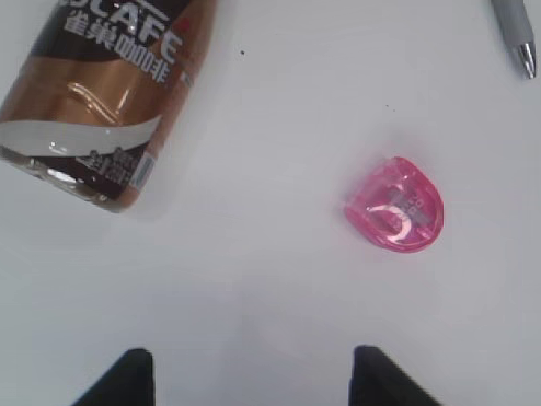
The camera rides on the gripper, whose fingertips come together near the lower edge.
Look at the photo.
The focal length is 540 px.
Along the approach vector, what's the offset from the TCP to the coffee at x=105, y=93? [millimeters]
87 millimeters

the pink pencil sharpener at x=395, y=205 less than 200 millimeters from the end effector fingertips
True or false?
True

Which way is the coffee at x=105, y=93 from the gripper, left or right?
Left

